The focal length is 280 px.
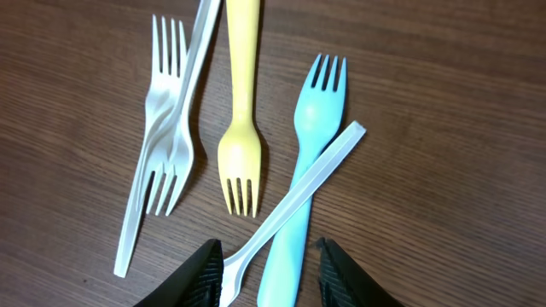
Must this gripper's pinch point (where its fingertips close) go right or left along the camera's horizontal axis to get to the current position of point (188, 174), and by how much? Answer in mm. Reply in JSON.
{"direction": "left", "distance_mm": 50}

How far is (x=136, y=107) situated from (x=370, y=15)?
6.29 inches

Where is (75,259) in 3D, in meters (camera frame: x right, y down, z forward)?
(-0.140, 0.074, 0.194)

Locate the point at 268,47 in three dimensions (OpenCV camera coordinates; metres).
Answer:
(-0.003, -0.066, 0.171)

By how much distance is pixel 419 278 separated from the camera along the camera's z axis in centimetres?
15.4

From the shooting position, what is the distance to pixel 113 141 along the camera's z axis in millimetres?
189

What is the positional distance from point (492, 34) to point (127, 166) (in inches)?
9.20

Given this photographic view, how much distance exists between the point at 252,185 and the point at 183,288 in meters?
0.104

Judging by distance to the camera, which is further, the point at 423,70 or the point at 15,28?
the point at 15,28

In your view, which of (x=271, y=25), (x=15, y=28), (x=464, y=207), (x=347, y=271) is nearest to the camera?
(x=347, y=271)

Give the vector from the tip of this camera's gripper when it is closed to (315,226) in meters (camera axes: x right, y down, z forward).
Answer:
(0.026, 0.009, 0.069)

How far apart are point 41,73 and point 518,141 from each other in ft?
1.018

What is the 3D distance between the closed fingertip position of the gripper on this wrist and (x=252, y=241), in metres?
0.075

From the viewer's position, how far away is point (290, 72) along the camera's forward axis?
0.552 feet

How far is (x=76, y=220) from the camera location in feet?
0.636

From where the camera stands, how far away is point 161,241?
18.2 cm

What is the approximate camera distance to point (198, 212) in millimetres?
178

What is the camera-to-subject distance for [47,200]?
0.198m

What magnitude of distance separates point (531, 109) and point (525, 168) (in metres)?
0.031

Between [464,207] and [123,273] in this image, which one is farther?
[123,273]

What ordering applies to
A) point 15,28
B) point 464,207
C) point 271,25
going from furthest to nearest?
1. point 15,28
2. point 271,25
3. point 464,207

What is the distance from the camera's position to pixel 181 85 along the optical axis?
171 mm

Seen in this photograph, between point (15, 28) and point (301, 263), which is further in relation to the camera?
point (15, 28)

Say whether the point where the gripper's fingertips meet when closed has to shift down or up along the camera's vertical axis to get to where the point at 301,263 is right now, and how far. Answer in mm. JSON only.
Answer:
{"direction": "down", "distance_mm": 30}

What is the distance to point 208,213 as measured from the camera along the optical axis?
0.579 ft

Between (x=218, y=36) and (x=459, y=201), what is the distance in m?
0.173

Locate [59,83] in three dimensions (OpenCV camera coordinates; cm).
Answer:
(-15.5, -5.1, 19.8)
